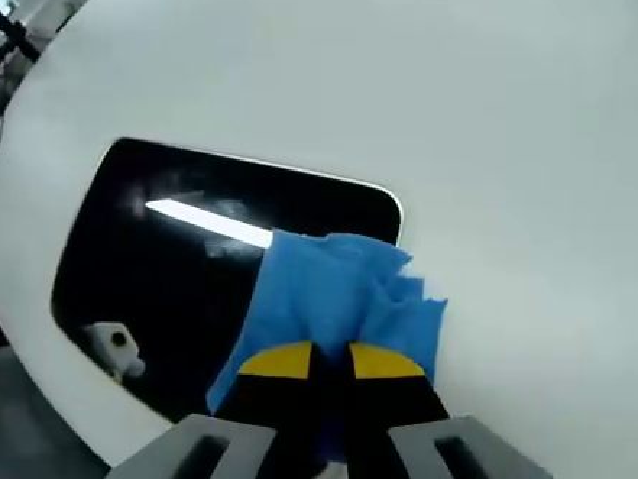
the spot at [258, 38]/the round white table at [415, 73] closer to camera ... round white table at [415, 73]
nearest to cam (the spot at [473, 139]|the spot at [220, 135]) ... spot at [473, 139]
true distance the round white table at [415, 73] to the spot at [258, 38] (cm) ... 13.4
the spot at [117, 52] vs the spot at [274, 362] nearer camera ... spot at [274, 362]
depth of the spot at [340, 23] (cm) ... 20.0
